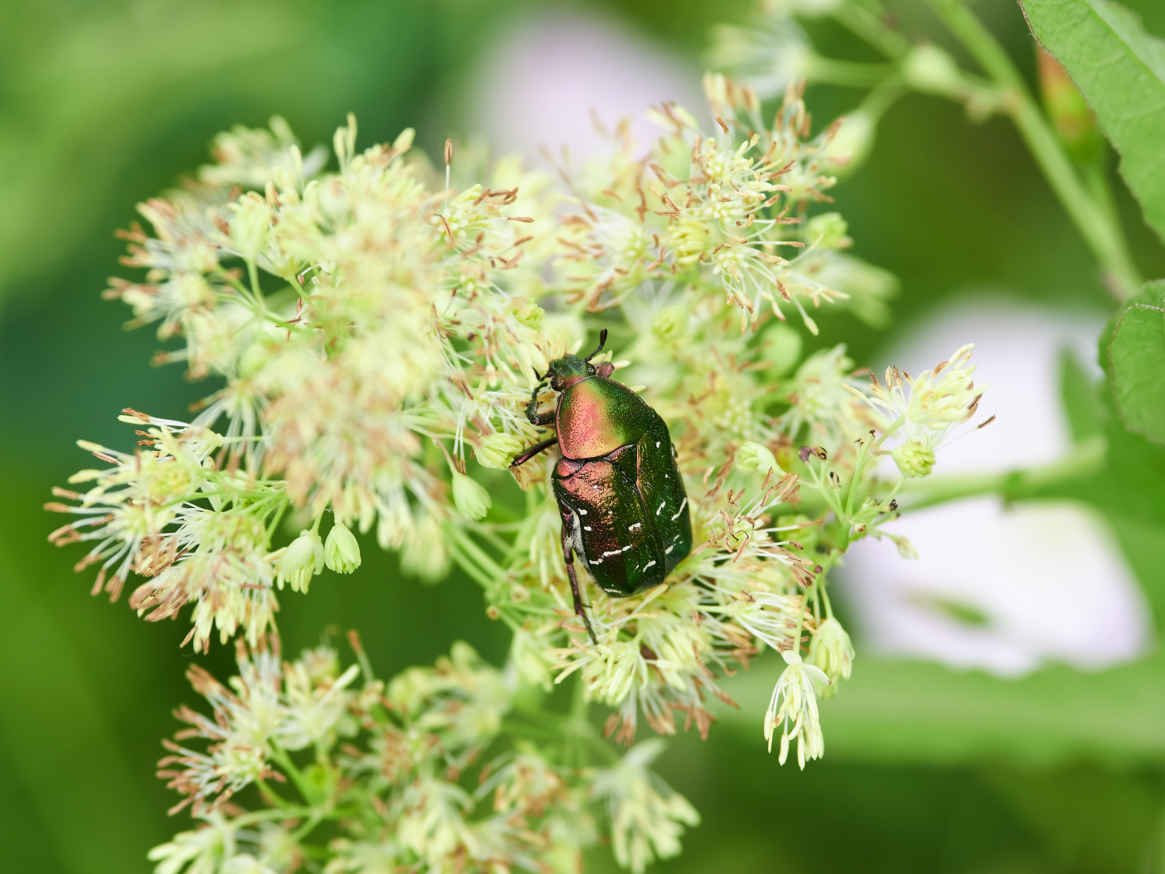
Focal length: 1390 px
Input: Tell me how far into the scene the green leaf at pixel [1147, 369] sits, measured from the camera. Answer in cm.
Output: 10.8 cm
